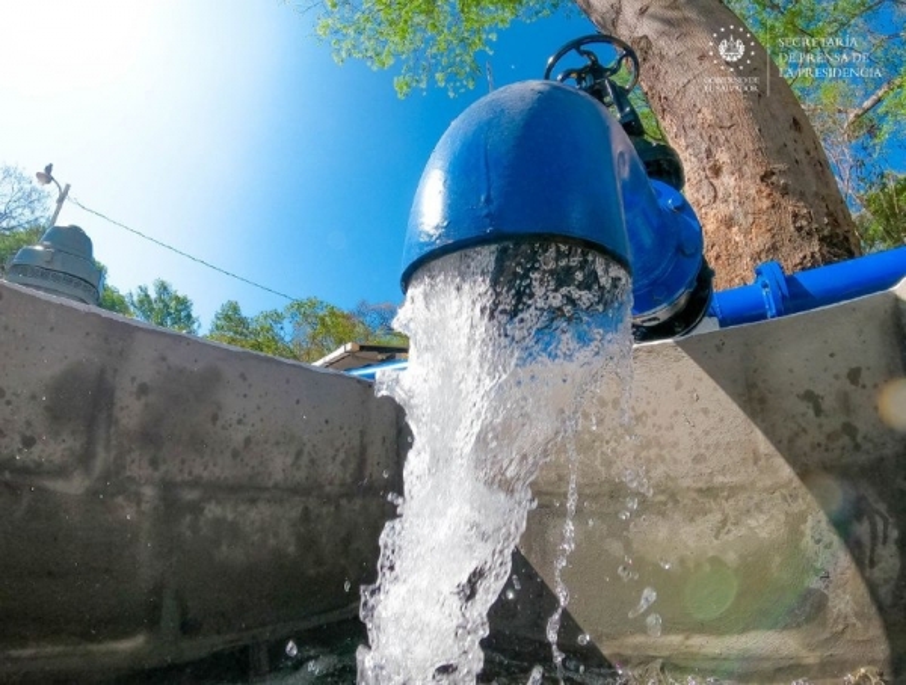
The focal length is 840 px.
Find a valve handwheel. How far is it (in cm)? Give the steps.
Position in the image: (594, 64)
Endpoints: (547, 64), (637, 62)
Span in the image = sqrt((637 - 547)**2 + (64 - 62)**2) = 90 px
Physical span ~ 27.0 cm
Distance = focal length * physical span / span in the image = 840 * 27.0 / 90 = 252.0 cm
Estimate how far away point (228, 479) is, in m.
2.432
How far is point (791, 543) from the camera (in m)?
2.335
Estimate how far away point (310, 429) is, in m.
2.594
